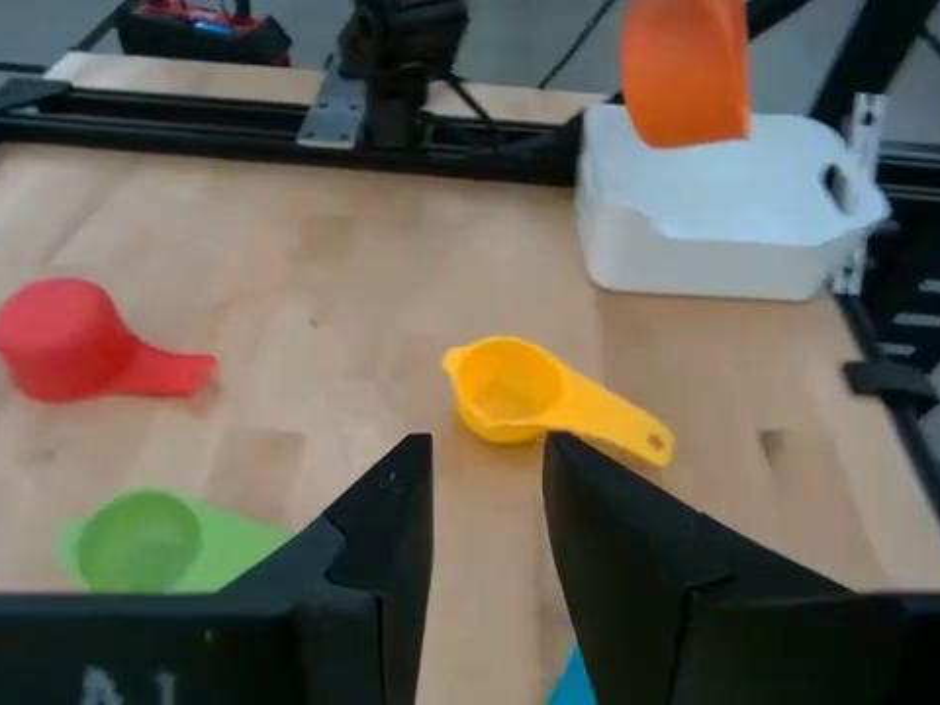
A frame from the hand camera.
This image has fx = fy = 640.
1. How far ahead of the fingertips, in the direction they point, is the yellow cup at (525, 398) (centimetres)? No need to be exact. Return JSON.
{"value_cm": 26}
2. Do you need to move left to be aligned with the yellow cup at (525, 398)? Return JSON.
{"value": false}
